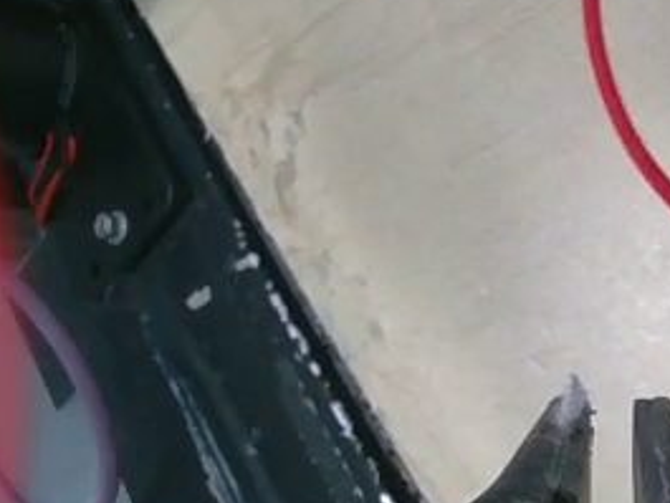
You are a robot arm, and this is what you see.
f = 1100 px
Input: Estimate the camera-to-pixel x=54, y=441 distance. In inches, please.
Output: 20.0
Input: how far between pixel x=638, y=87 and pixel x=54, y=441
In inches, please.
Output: 12.0
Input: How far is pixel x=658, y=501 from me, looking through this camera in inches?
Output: 3.8
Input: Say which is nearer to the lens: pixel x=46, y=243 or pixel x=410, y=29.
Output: pixel x=410, y=29
